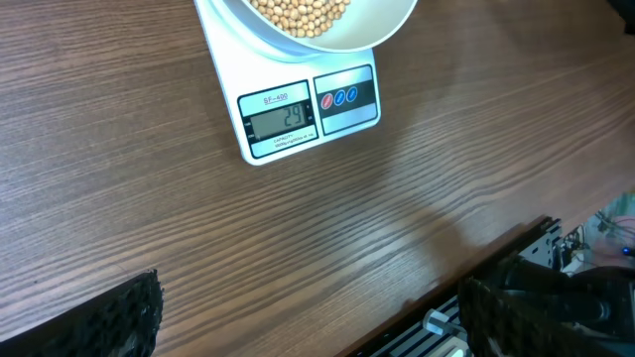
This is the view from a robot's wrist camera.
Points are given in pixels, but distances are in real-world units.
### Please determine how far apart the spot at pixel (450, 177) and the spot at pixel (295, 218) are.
approx. 22.2cm

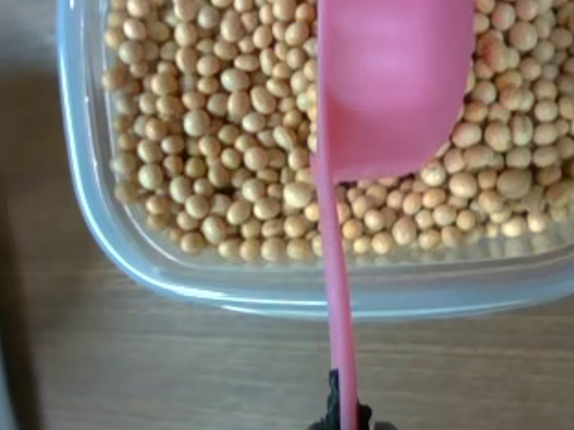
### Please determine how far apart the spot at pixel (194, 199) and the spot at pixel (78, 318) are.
approx. 10.8cm

